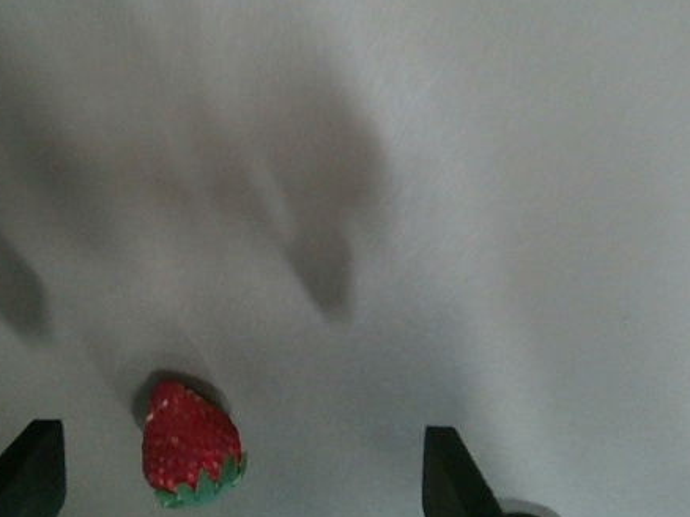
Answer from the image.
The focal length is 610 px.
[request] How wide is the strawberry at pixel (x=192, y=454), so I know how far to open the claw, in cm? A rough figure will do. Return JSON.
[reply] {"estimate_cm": 3}
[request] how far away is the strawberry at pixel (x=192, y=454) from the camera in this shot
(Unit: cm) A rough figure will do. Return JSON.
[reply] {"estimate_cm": 17}
